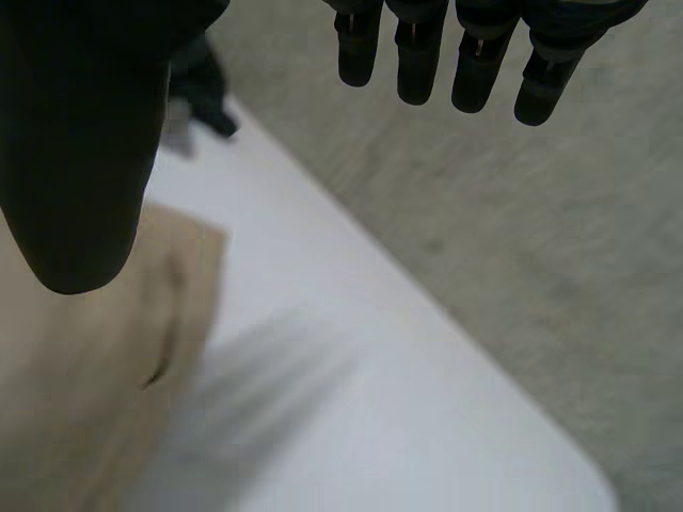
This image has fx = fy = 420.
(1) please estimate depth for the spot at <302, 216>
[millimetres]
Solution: approx. 629 mm
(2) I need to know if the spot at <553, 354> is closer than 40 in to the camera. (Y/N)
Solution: Y
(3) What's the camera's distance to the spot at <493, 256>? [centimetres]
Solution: approx. 66.0 cm
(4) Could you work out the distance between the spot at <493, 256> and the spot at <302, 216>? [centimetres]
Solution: approx. 30.5 cm
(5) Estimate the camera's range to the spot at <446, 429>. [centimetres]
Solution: approx. 46.2 cm
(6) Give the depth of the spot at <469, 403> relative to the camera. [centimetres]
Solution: approx. 53.3 cm
